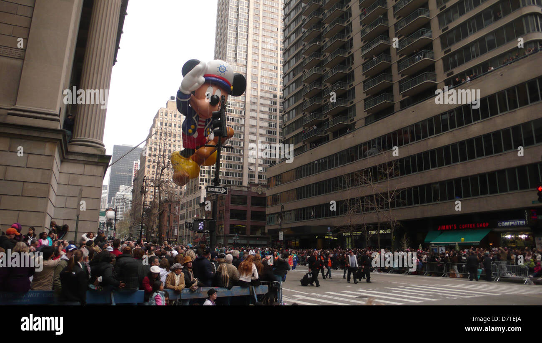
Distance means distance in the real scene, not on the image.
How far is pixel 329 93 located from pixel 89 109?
4523 cm

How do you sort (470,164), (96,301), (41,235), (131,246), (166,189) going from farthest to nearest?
1. (166,189)
2. (470,164)
3. (131,246)
4. (41,235)
5. (96,301)

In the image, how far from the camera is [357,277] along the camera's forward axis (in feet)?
69.2

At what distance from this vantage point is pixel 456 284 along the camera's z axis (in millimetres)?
19781

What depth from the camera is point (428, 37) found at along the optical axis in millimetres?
41094

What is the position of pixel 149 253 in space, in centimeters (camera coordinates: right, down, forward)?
(-445, 299, 1291)

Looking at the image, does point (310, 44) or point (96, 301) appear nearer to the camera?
point (96, 301)

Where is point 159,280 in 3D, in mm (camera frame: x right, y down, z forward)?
(-2568, 2487, 8109)

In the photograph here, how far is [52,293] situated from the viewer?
6883mm

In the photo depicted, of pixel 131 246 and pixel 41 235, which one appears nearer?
pixel 41 235

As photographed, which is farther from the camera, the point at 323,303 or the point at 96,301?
the point at 323,303

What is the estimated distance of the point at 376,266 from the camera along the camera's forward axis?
3155 centimetres

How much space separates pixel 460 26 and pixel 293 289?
35285 mm

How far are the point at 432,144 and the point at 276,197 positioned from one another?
3707 cm

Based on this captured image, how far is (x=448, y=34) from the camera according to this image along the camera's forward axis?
39.5 metres

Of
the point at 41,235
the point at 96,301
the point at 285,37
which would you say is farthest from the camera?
the point at 285,37

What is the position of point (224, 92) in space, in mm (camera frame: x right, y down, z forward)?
(-3350, -5658, 25250)

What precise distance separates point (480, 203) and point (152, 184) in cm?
4722

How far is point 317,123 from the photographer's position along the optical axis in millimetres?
64000

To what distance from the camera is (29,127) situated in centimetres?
1223

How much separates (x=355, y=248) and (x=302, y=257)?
27.3ft

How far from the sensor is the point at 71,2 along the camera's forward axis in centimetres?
1368

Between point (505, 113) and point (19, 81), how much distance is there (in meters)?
34.1
